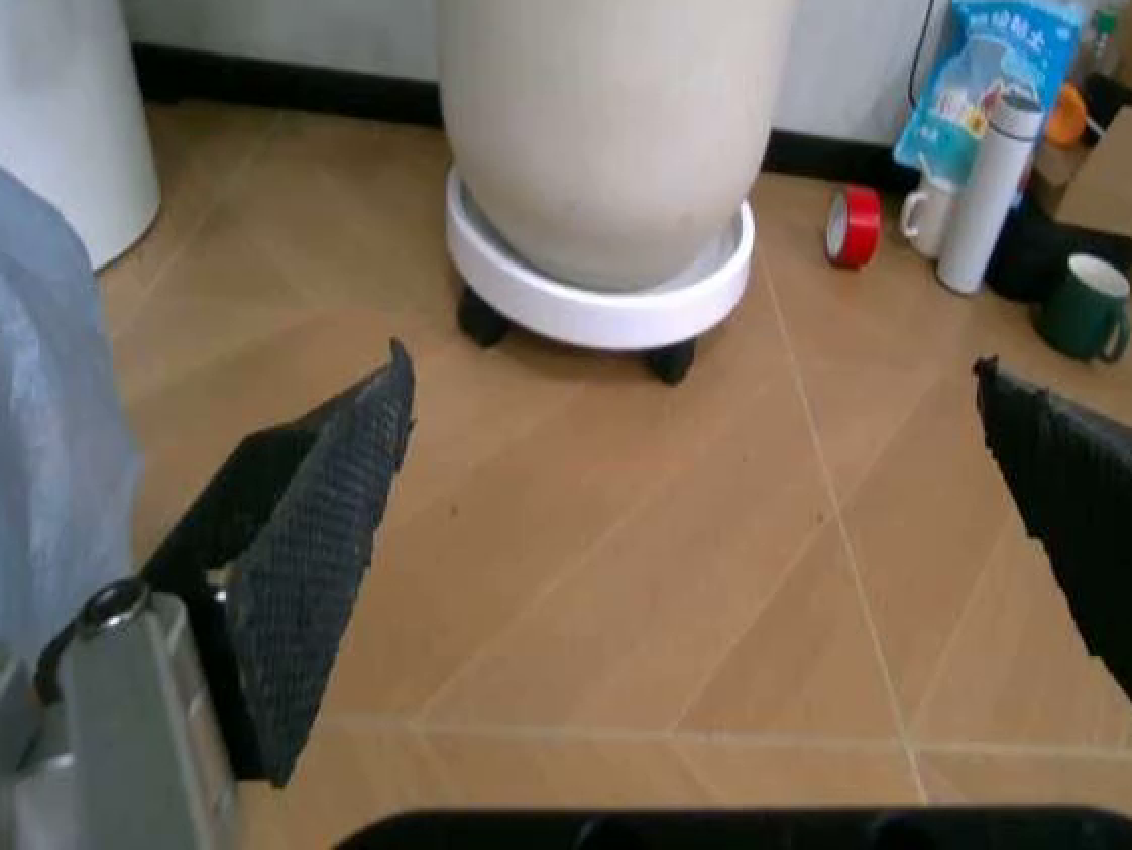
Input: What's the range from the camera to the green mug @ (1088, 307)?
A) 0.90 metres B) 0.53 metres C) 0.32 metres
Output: A) 0.90 metres
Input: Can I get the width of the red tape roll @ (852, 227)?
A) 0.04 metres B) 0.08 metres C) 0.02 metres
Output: B) 0.08 metres
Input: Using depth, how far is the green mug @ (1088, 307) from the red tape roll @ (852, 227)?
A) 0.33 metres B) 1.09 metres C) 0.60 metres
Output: A) 0.33 metres
